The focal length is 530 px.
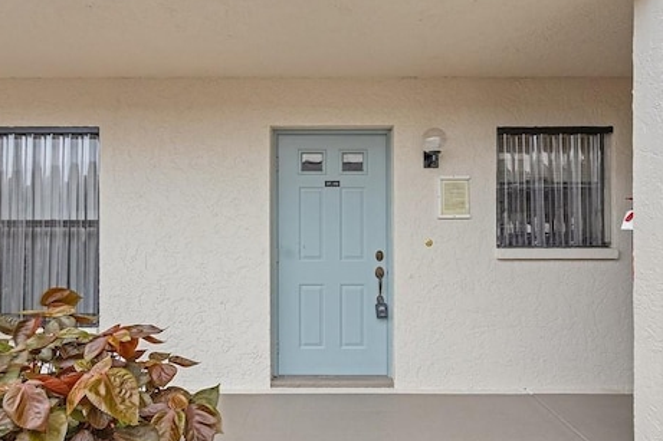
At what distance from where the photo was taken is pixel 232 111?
4.37 m

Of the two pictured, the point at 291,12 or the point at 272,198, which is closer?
the point at 291,12

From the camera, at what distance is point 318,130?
14.7ft

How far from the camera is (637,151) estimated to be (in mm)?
2804

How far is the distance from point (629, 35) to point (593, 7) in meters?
0.58

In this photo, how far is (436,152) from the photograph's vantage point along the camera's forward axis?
169 inches

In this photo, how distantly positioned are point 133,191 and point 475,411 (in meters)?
3.16

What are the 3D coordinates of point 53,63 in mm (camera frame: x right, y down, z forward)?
(-2078, -1176, 4007)

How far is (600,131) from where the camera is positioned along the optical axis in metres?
4.40

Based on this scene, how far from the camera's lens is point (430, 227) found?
4.36 metres

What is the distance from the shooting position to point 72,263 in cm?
450

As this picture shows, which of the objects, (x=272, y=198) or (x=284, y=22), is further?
(x=272, y=198)

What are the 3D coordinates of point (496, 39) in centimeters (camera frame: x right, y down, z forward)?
(110, -120, 349)

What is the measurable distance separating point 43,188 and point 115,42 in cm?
165

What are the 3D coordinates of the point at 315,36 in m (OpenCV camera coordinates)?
(-0.10, -1.19, 3.41)

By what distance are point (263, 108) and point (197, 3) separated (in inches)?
57.8

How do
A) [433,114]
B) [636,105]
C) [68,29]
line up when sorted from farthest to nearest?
[433,114] > [68,29] > [636,105]

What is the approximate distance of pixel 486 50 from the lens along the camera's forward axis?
12.1 ft

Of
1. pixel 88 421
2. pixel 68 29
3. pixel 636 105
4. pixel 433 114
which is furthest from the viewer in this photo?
pixel 433 114

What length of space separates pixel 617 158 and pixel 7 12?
14.7 ft

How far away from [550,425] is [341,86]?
9.67 feet

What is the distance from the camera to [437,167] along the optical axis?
14.3 ft

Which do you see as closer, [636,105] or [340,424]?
[636,105]
